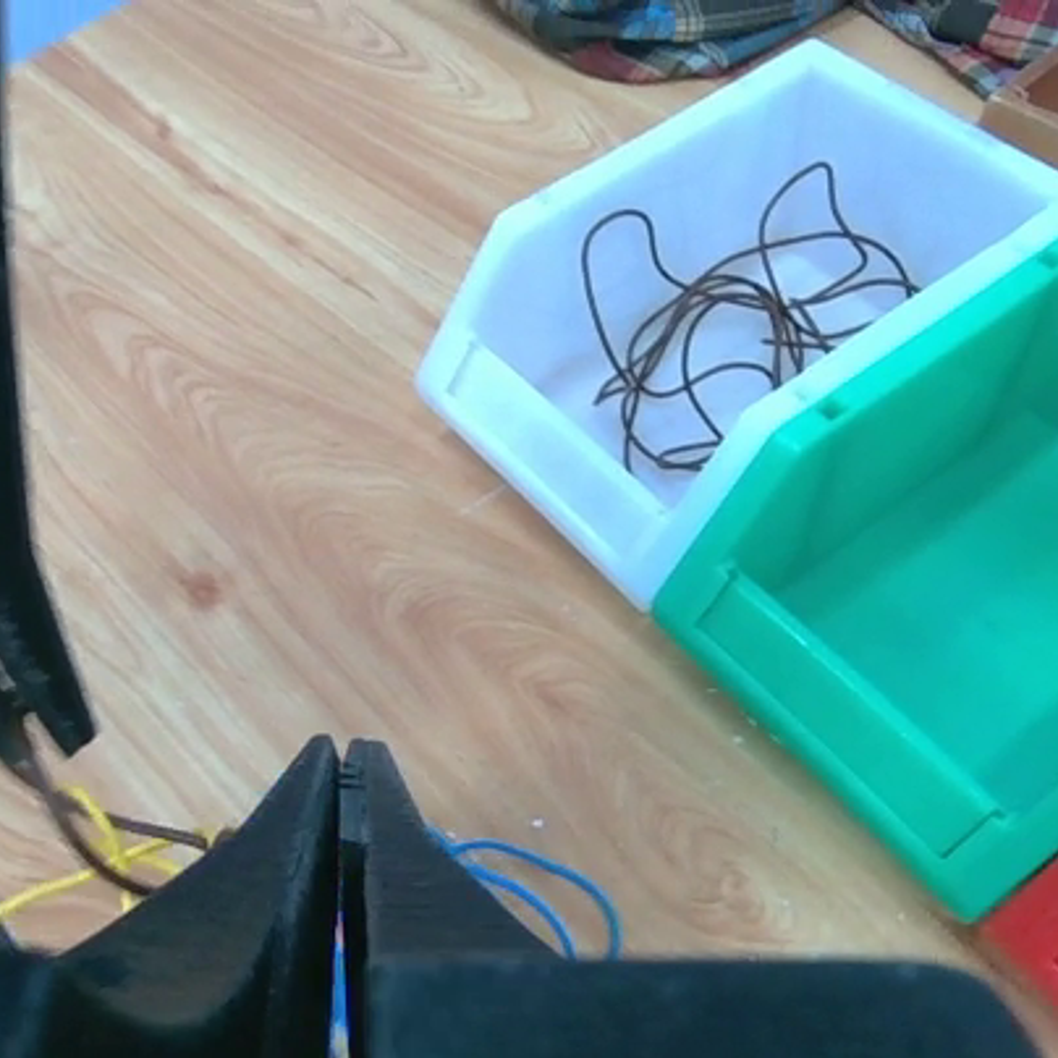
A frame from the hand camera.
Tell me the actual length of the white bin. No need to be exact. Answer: About 0.19 m.
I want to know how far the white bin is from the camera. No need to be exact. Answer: 0.37 m from the camera.
